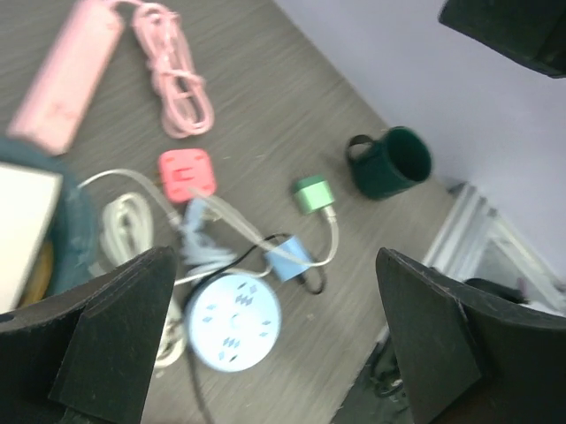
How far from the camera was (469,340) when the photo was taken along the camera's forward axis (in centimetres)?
7.8

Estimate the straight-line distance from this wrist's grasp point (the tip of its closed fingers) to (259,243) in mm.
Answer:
290

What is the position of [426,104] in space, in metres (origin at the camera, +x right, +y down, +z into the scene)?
(0.248, -0.190, 0.599)

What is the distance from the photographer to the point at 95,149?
1.297 feet

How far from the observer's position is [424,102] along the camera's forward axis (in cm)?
60.0

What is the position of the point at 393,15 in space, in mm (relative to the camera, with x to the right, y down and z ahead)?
(170, -310, 536)

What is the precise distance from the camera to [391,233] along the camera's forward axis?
1.761ft

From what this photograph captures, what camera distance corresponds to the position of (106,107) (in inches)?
16.36

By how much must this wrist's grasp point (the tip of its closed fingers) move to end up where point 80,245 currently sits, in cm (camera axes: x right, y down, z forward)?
(-16.6, 0.8, 13.7)

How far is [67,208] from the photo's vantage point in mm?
291

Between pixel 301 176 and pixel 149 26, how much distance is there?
0.272 meters

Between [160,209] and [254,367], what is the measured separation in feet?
0.694

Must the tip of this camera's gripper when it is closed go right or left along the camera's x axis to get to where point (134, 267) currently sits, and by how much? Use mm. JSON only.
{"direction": "left", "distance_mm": 47}

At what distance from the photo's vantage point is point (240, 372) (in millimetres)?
386

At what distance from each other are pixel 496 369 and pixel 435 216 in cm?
56.4

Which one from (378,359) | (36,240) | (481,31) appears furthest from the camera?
(378,359)

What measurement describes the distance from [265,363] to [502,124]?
510mm

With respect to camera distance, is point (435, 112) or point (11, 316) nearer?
point (11, 316)

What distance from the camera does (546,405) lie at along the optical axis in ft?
0.197

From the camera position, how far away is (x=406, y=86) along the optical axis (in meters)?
0.598

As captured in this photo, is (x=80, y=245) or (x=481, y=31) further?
(x=80, y=245)

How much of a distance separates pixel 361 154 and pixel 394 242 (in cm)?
14.5

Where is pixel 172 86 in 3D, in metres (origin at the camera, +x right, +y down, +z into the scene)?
(-0.135, -0.156, 0.420)

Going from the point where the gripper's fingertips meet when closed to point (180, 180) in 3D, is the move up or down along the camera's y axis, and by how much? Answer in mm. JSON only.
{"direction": "up", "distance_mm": 58}

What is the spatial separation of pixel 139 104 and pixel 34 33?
0.140m

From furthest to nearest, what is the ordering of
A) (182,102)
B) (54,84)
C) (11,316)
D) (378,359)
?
(378,359) > (182,102) > (54,84) > (11,316)

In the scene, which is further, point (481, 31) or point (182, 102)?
point (182, 102)
